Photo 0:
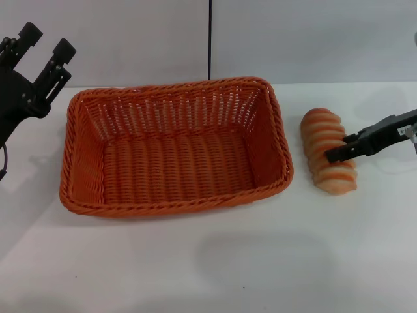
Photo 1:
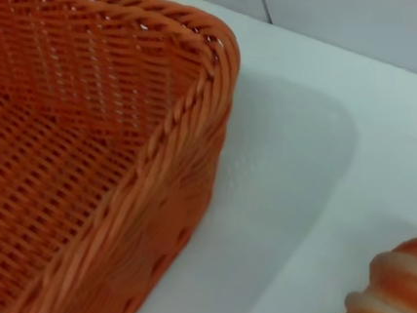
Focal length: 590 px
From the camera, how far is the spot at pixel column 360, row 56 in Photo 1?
Its depth is about 31.5 centimetres.
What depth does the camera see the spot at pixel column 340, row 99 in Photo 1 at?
The depth is 30.3 centimetres.
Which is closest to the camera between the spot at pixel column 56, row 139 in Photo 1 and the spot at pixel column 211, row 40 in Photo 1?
Looks like the spot at pixel column 211, row 40 in Photo 1.
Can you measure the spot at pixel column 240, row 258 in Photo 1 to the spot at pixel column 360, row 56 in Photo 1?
roughly 12.9 centimetres
